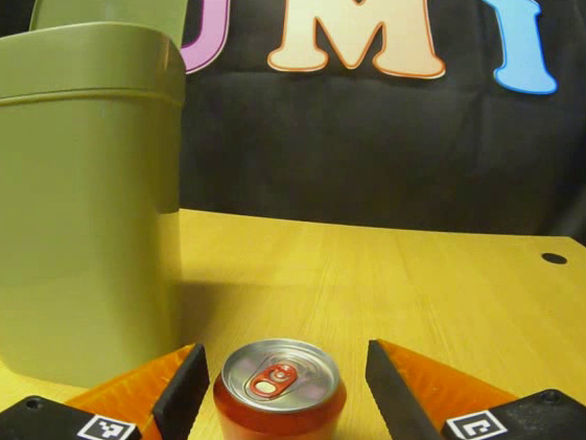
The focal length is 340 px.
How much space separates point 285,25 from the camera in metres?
0.544

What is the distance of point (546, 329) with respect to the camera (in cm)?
29.6

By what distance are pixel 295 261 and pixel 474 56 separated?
557 mm

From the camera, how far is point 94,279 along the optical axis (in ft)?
0.587

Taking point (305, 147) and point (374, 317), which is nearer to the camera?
point (374, 317)

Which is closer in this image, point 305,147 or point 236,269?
point 236,269

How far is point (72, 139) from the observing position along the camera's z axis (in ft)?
0.470

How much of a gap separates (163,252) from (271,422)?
15.6 centimetres

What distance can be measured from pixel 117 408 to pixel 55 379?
0.220 metres

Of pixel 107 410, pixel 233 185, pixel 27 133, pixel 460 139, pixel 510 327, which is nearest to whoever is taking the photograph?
pixel 107 410

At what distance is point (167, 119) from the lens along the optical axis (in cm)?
21.1

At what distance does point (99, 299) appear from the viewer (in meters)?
0.185

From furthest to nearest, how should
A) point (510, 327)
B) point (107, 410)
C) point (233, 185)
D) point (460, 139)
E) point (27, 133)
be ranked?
1. point (233, 185)
2. point (460, 139)
3. point (510, 327)
4. point (27, 133)
5. point (107, 410)

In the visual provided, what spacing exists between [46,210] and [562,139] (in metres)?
0.808

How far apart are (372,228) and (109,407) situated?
60.6 centimetres

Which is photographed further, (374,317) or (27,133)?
(374,317)

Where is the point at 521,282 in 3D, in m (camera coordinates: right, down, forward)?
(0.344, 0.113, 0.411)

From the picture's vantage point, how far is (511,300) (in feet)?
1.215

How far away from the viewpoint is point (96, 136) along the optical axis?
0.150 meters

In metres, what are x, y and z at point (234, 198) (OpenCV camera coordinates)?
(-0.126, -0.053, 0.707)

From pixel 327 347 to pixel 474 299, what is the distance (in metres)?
0.219

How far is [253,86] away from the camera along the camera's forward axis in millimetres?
602

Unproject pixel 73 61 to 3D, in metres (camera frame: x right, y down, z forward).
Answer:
(-0.112, -0.090, 0.124)
